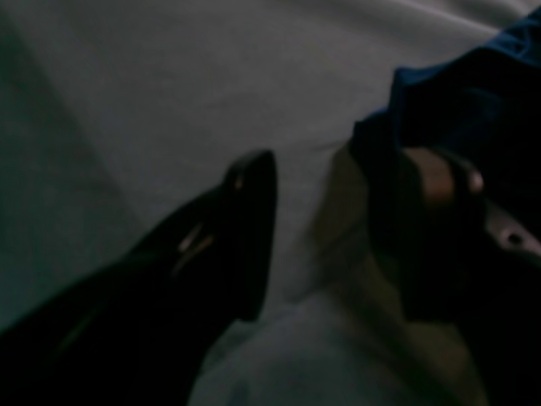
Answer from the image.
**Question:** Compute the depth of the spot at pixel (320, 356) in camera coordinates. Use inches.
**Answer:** 7.5

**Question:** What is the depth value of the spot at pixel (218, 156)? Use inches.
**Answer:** 8.2

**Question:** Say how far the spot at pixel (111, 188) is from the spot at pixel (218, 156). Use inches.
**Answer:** 1.9

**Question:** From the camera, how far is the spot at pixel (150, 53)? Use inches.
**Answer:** 8.5

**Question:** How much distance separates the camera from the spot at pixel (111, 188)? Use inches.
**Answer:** 7.8

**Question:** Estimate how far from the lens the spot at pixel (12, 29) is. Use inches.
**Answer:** 8.2

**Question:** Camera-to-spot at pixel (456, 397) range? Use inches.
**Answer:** 7.7

